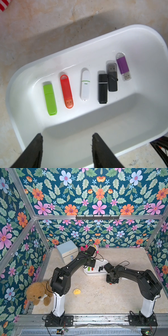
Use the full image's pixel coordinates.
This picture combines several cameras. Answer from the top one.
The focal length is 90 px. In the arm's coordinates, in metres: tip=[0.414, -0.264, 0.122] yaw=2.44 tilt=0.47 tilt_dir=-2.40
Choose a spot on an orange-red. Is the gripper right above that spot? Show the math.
Orange-red: pixel (66, 91)
Where the gripper would land: (67, 109)
Error right in the picture ≈ -0.002 m
Error up in the picture ≈ 0.036 m
Picture right, in the arm's axes = (cos(yaw), sin(yaw)) = (cos(2.44), sin(2.44)) = (-0.764, 0.645)
Picture up, in the arm's axes = (-sin(yaw), cos(yaw)) = (-0.645, -0.764)
Move = error right · picture right + error up · picture up = -0.002 · (-0.764, 0.645) + 0.036 · (-0.645, -0.764) = (-0.022, -0.029) m
New position = tip + move = (0.414, -0.264) + (-0.022, -0.029) = (0.392, -0.293) m
Length of the move = √((-0.022)² + (-0.029)²) = 0.036 m
Lined up (within 0.02 m)? 0.036 ≥ 0.02, so no
